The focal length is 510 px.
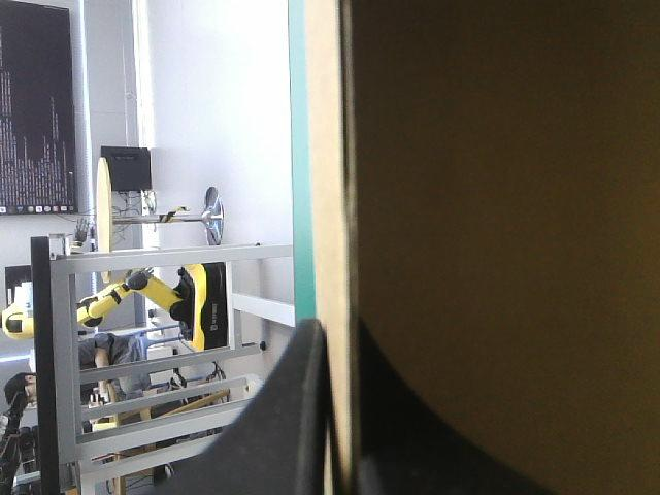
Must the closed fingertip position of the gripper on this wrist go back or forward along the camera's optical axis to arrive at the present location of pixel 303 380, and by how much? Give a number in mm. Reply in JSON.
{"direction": "back", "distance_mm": 32}

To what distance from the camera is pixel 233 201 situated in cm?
323.7

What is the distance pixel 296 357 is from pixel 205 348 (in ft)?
11.163

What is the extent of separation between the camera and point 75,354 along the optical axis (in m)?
1.606

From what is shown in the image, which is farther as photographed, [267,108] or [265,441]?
[267,108]

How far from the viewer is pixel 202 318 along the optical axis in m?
3.273

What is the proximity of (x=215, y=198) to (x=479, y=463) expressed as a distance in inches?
140.45

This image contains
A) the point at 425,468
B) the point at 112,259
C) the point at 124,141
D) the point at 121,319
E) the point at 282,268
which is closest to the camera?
the point at 425,468

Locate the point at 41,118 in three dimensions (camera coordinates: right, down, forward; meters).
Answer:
(-2.665, -0.977, 4.835)

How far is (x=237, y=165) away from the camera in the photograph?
315.8 cm

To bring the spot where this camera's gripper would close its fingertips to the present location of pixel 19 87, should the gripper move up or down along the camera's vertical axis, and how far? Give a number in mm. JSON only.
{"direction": "up", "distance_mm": 1276}

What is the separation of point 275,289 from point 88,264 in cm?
117.2

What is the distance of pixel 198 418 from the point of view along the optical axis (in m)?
1.867

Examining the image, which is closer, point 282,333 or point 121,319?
point 282,333

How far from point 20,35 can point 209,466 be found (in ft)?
18.729

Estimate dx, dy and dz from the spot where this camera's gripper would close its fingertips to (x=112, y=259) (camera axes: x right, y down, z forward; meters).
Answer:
(-0.690, 0.090, 1.540)

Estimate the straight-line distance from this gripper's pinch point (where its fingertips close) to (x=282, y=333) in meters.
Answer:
2.609

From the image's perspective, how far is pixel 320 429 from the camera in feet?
0.258

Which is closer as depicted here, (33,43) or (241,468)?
(241,468)

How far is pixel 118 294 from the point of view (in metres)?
3.246

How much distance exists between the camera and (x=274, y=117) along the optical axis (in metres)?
2.707

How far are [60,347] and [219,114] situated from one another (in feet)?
7.142

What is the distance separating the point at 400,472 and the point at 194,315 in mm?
3472

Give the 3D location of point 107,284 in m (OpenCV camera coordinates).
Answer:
(-1.404, 0.401, 3.305)

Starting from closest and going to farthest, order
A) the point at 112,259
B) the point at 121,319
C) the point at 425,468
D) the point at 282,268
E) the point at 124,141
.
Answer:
the point at 425,468, the point at 112,259, the point at 282,268, the point at 121,319, the point at 124,141

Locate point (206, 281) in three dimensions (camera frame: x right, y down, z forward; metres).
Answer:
(-0.762, 0.378, 3.267)

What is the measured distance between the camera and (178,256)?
180.7 centimetres
